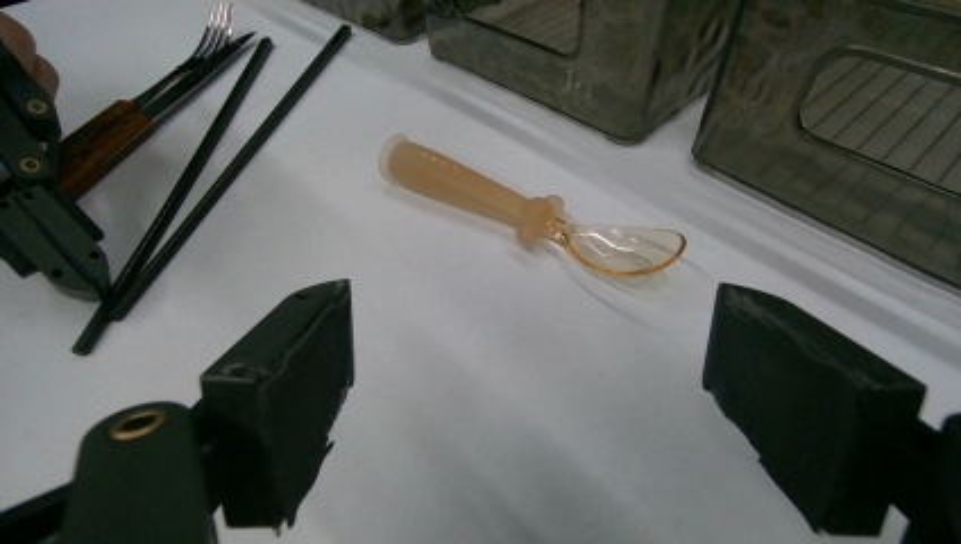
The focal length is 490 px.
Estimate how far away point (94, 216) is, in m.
0.222
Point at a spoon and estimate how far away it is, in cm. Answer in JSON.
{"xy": [619, 250], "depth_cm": 18.5}
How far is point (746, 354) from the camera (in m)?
0.086
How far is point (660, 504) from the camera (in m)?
0.127
